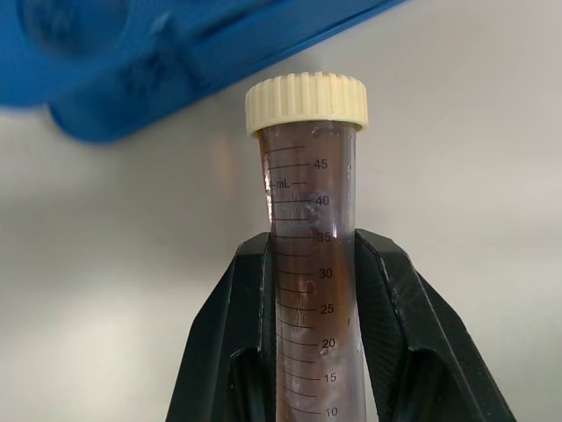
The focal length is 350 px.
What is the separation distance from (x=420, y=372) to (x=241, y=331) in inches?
1.27

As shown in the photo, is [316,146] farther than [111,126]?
No

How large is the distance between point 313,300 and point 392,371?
0.027 metres

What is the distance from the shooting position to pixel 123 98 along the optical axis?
124 millimetres

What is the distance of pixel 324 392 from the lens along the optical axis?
8.9 cm

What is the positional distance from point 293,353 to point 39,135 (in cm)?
12.7

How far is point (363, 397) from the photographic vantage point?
9.7cm

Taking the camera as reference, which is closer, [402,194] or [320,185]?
[320,185]

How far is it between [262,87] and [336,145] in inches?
0.90

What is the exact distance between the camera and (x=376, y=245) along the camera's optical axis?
0.083 metres

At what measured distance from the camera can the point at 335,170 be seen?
0.281 ft

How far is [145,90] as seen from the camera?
0.402ft

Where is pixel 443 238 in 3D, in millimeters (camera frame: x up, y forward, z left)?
(-10, 133, -62)

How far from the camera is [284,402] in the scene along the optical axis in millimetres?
93

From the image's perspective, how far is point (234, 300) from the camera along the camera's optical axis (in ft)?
0.226

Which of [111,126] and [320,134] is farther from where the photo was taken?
[111,126]

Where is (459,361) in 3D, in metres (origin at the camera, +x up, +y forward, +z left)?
(-0.025, 0.058, -0.030)

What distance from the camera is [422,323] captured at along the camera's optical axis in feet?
0.206

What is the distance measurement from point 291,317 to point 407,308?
0.034 m

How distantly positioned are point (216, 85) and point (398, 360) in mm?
110

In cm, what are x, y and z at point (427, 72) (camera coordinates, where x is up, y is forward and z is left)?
(5.5, 13.5, -5.7)

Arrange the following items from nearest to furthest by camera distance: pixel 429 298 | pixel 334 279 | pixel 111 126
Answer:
pixel 429 298, pixel 334 279, pixel 111 126

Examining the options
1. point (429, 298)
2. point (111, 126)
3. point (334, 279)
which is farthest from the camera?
point (111, 126)
